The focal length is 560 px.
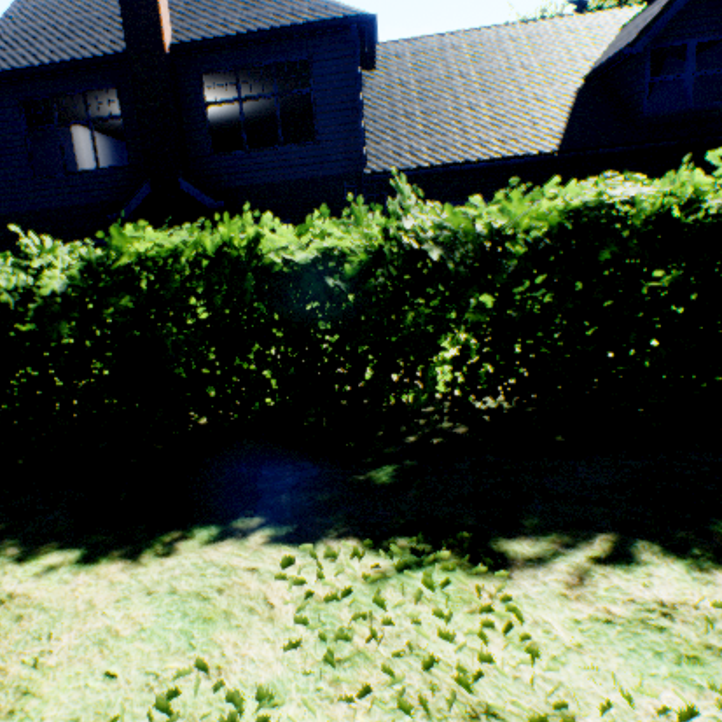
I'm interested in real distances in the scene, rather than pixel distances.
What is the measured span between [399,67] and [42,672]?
59.5 feet

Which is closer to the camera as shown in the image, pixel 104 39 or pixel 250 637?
pixel 250 637

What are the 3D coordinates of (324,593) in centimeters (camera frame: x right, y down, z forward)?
(-25, 145, 344)

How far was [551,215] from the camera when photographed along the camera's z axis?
5071 mm

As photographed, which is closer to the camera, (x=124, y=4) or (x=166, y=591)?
(x=166, y=591)

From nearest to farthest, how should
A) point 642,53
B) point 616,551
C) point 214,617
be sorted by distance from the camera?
point 214,617
point 616,551
point 642,53

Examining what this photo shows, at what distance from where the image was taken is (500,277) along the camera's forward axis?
5.23m

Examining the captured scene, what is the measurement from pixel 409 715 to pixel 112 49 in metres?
16.0

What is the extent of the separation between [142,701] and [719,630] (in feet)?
9.83

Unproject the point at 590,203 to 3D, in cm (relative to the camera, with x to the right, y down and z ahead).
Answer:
(197, -138, 526)

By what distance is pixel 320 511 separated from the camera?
4428mm

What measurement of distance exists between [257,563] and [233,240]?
9.85ft

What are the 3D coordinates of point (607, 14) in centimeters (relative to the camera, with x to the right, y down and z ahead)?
(717, -1029, 1805)

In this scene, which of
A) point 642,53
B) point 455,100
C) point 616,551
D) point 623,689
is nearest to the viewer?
point 623,689

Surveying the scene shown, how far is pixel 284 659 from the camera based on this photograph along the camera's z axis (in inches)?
116

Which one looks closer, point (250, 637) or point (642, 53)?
point (250, 637)

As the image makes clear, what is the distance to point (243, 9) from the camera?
1436 cm

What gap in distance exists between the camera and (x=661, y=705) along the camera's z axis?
274 centimetres

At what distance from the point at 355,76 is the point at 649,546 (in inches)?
512

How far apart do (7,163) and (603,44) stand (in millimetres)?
16910

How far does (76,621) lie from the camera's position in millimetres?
3150

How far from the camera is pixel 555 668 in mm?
2939

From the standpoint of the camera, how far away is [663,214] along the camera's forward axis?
531cm
